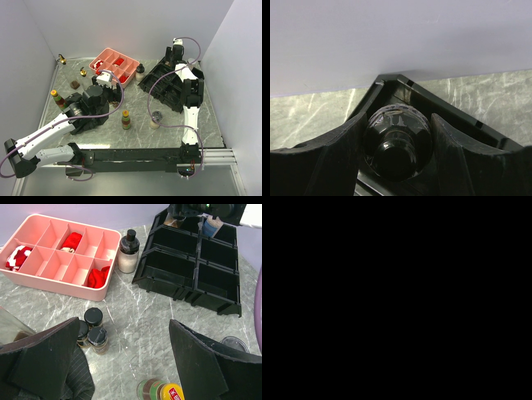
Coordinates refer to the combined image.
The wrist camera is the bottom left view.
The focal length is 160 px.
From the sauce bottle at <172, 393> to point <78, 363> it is 25.0 cm.
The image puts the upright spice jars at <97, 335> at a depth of 33.0 cm.
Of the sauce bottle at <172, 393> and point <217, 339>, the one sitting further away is point <217, 339>.
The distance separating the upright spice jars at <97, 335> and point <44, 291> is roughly 26.2 cm.
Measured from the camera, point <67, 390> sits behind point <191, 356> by 22.5 cm.
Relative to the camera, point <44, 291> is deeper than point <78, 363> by 9.3 cm.
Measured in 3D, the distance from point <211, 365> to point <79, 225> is 56.3 cm.
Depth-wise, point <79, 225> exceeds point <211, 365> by 44.5 cm.
